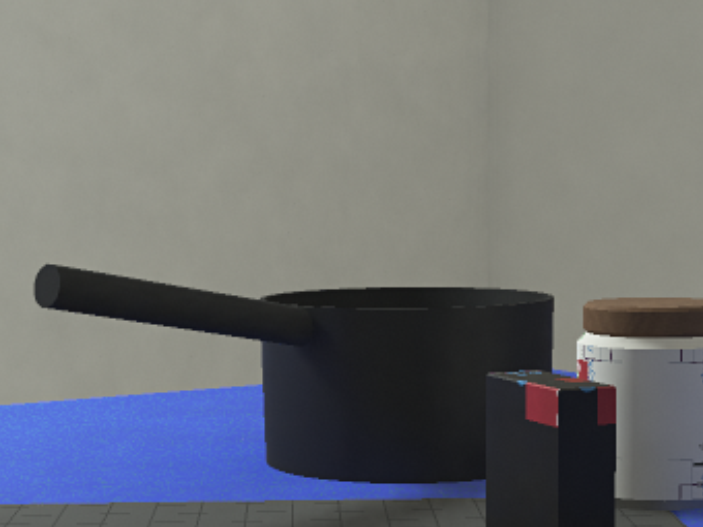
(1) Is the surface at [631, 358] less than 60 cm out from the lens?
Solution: no
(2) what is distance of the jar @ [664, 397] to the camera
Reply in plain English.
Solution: It's 89.9 cm away.
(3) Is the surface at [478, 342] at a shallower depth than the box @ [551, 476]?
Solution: no
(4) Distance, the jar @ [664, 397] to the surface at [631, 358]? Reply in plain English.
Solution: My estimate is 2.5 cm.
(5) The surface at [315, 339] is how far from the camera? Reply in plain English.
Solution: It's roughly 100.5 cm from the lens.
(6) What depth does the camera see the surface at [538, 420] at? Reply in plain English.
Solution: Around 75.9 cm.
